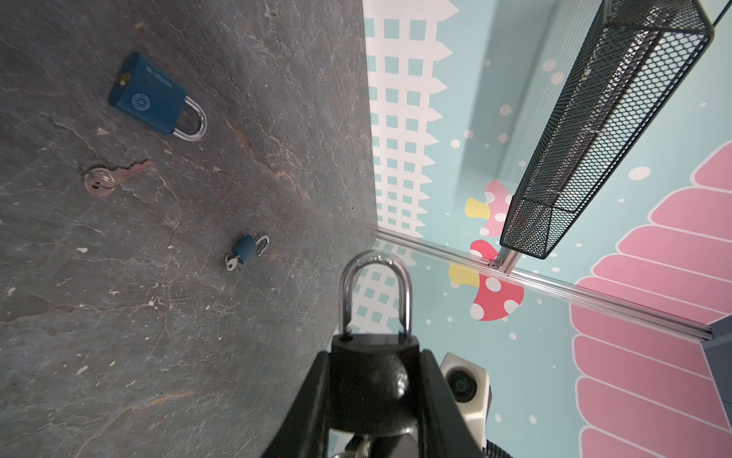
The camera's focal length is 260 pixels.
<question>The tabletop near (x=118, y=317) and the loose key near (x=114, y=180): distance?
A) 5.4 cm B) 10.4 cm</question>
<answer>B</answer>
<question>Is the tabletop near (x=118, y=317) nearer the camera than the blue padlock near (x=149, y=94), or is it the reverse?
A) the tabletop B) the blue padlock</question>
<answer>B</answer>
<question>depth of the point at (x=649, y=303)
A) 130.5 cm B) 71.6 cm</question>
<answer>B</answer>
